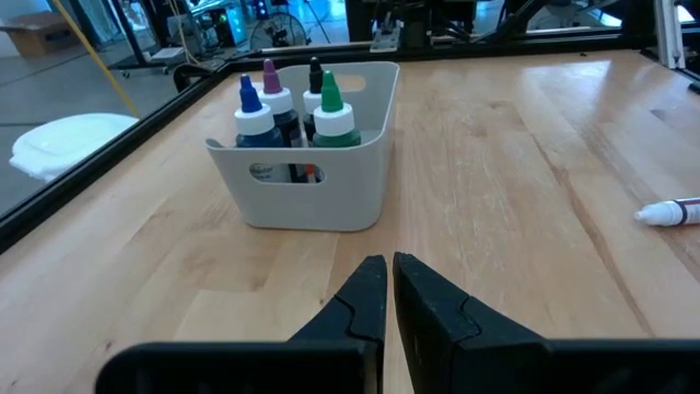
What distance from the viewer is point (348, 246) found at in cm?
27.8

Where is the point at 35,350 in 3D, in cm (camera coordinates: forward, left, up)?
(22.9, 20.7, -9.8)

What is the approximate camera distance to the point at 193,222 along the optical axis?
1.061 feet

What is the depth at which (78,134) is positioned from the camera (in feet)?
3.660

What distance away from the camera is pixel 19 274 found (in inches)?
11.45

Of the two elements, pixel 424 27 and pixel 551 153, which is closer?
pixel 551 153

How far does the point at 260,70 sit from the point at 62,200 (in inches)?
17.30

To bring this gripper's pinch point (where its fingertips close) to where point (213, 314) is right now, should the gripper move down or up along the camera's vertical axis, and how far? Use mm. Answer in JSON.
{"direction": "down", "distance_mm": 58}

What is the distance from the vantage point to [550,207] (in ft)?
0.948

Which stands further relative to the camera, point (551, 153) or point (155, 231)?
point (551, 153)

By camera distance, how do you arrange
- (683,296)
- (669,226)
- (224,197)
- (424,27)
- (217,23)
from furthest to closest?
1. (217,23)
2. (424,27)
3. (224,197)
4. (669,226)
5. (683,296)

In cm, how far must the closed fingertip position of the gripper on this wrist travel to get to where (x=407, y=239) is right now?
17.2

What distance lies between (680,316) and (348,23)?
1.027 meters

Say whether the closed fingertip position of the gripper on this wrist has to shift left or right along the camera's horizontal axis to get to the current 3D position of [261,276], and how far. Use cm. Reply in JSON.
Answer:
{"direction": "left", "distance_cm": 7.7}

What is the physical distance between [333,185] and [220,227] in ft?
0.408

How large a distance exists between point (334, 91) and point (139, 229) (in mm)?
228

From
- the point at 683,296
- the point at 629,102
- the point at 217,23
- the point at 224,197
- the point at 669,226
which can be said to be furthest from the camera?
the point at 217,23

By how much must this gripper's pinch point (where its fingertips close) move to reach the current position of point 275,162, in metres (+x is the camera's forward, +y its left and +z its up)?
(0.136, 0.064, 0.046)

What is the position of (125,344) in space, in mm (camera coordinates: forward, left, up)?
(226, 147, -92)

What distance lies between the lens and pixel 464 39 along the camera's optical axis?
0.654 m

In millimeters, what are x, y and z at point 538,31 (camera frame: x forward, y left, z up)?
(673, -356, 325)

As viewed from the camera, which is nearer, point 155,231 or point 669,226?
point 669,226

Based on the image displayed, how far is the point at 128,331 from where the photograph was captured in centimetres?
23.4

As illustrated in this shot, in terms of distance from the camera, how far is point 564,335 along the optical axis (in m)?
0.200

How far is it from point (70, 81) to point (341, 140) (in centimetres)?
493.6

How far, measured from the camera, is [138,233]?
320mm

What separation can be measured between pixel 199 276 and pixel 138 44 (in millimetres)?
4483
